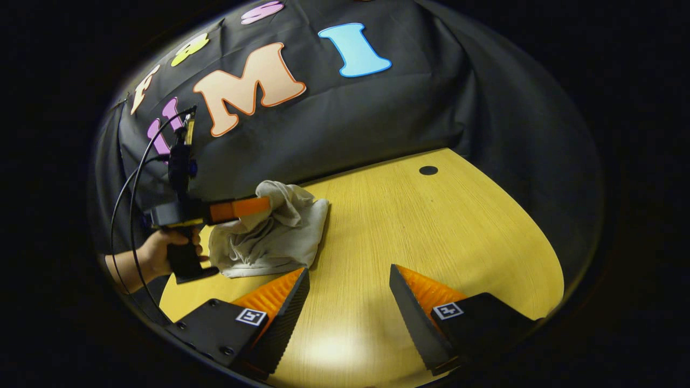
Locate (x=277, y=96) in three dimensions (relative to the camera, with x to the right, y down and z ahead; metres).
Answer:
(-0.221, -0.374, 0.436)

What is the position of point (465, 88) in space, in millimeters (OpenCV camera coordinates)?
(431, -448, 378)

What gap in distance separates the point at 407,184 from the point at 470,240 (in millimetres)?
260

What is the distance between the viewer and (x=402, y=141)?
0.545m

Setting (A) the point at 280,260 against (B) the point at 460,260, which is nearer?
(B) the point at 460,260

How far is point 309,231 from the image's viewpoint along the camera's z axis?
368 millimetres

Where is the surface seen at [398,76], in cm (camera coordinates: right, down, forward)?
(16.4, -43.0, 38.8)

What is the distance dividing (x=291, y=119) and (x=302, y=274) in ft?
1.752

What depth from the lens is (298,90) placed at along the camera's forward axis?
43.0 centimetres

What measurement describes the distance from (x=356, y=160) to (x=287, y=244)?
406 millimetres

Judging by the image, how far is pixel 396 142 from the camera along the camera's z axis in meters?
0.549

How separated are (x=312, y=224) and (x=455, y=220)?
0.317 meters

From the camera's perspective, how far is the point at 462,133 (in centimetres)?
49.7

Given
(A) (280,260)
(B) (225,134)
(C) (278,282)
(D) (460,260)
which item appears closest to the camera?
(C) (278,282)

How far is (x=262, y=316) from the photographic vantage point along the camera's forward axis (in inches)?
2.43

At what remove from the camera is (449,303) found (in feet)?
0.223

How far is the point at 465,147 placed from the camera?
0.527 metres

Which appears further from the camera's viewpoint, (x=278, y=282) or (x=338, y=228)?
(x=338, y=228)

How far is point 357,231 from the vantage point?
375 millimetres

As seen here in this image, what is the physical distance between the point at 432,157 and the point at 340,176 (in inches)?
13.48

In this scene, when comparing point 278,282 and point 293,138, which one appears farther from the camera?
point 293,138

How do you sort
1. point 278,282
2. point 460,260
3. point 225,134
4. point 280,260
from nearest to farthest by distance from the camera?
1. point 278,282
2. point 460,260
3. point 280,260
4. point 225,134

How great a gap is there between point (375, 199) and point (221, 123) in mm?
618
